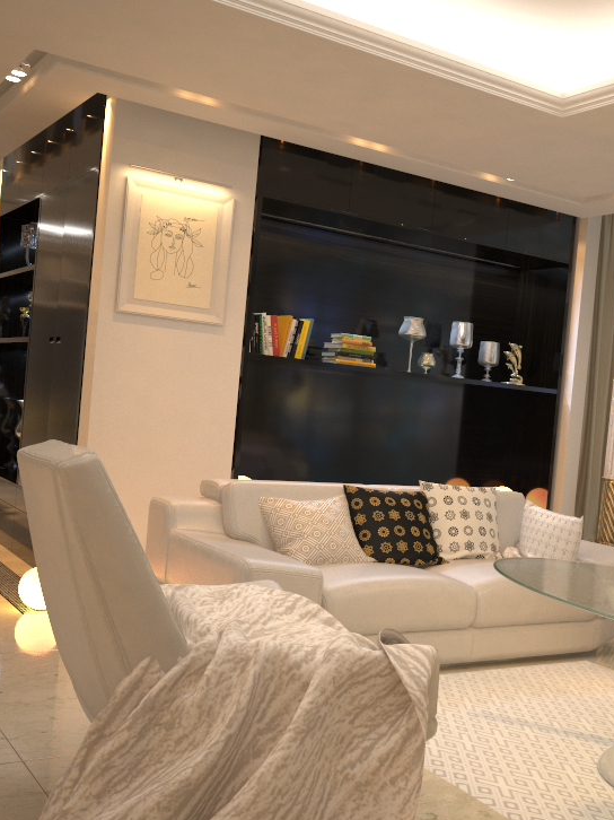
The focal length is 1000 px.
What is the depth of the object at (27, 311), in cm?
724.9
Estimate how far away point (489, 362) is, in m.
7.266
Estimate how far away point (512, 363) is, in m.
7.107
